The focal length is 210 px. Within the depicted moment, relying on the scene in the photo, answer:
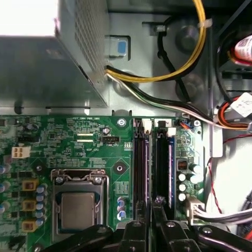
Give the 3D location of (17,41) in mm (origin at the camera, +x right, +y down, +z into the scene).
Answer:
(-32, -25, 63)

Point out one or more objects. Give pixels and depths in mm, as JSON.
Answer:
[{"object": "processor", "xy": [77, 207], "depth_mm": 190}, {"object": "green motherboard", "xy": [49, 142], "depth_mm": 199}, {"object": "metal power supply box", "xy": [22, 68], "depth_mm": 89}]

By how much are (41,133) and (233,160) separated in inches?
7.65

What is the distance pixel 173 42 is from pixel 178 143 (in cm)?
10.5

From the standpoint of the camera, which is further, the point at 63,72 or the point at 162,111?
the point at 162,111

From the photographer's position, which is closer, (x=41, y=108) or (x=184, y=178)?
(x=184, y=178)

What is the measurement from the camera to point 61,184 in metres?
0.193

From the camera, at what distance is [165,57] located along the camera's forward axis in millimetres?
210

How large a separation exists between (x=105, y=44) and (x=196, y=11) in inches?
4.13

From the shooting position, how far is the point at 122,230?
0.100 metres

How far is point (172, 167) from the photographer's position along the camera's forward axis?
178 mm

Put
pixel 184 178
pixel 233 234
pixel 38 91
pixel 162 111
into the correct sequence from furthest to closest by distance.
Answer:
1. pixel 162 111
2. pixel 184 178
3. pixel 38 91
4. pixel 233 234

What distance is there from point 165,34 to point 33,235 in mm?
234

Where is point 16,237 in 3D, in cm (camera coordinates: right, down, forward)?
(-10.1, 10.3, 19.4)

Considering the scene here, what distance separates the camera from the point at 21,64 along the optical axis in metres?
0.084

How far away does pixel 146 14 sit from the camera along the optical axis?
21.6 cm

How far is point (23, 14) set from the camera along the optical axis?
0.193 feet

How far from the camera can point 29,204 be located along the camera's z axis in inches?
7.51
